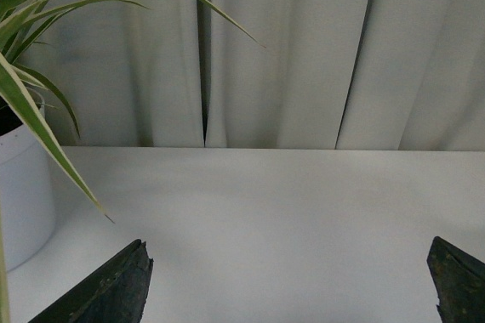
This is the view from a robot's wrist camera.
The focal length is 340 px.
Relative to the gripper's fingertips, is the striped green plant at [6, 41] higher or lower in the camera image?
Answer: higher
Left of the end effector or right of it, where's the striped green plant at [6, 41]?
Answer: left
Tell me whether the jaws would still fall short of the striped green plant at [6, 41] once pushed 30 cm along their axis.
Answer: no
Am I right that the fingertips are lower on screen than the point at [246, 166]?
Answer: yes
